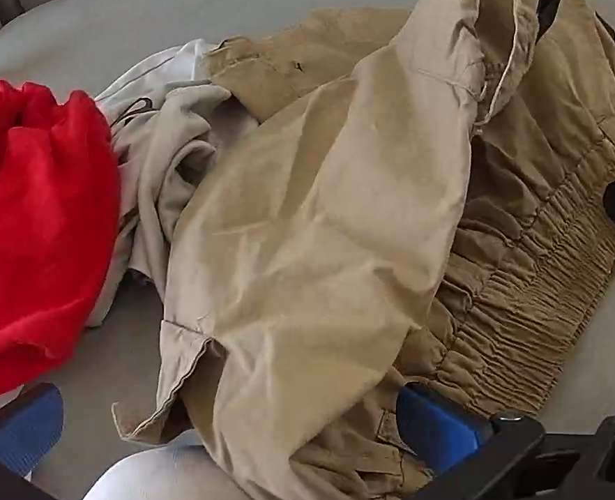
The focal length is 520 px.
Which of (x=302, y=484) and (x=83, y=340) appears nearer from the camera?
(x=302, y=484)

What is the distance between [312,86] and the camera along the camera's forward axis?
300 millimetres

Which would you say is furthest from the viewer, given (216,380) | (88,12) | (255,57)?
(88,12)

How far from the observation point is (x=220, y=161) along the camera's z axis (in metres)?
0.25

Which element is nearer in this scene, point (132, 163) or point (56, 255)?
point (56, 255)

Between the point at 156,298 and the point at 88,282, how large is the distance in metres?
0.05

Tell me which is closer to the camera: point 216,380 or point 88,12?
point 216,380

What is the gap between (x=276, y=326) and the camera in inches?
5.74

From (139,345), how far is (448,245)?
155 mm

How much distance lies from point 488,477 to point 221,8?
51.2 cm

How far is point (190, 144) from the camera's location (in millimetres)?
253

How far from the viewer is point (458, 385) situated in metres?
0.19

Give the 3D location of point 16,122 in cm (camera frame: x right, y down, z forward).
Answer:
(-15.9, -7.3, 24.9)

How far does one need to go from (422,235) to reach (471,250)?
6.9cm

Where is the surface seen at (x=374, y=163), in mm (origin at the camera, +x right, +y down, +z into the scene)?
(26, -33, 196)

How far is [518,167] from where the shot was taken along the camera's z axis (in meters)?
0.23

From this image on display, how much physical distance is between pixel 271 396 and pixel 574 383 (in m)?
0.15

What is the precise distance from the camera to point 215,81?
27.4cm

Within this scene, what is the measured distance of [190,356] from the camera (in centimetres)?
15.4

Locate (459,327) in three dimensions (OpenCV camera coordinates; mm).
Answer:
(63, 31, 204)

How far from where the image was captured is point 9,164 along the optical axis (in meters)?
0.22

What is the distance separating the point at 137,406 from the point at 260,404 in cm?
11.5

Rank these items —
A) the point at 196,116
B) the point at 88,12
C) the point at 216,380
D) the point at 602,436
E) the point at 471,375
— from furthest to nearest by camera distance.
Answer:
the point at 88,12 > the point at 196,116 > the point at 471,375 > the point at 216,380 > the point at 602,436
